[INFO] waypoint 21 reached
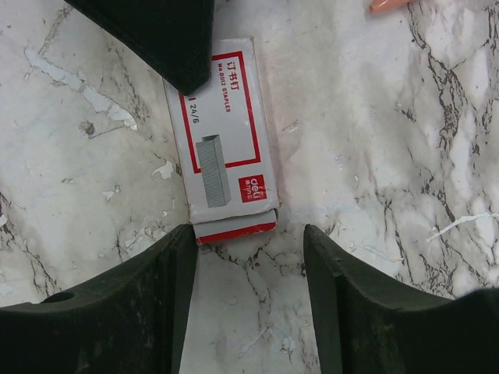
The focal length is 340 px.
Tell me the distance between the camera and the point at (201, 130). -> 136 millimeters.
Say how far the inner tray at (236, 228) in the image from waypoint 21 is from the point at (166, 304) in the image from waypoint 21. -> 50 millimeters.
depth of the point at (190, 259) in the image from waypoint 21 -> 136 millimeters.
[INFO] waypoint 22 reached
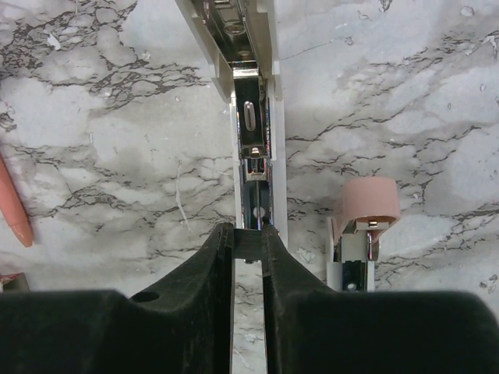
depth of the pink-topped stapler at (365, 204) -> 127 millimeters.
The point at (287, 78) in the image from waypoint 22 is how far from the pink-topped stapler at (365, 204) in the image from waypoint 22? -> 92 millimeters.
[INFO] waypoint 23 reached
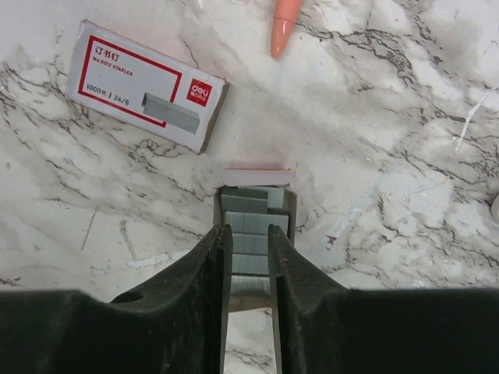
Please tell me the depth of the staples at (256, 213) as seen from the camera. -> 181 millimeters.
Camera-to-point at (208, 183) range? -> 186 millimeters.
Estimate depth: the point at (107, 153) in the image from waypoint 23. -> 184 millimeters.
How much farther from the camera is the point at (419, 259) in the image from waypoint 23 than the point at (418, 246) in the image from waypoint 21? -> 37 millimeters.
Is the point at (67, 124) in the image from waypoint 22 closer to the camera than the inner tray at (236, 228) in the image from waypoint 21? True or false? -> False.
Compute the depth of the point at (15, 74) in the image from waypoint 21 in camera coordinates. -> 145 millimeters.
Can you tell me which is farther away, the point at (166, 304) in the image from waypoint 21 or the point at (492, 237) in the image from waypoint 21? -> The point at (492, 237) in the image from waypoint 21.
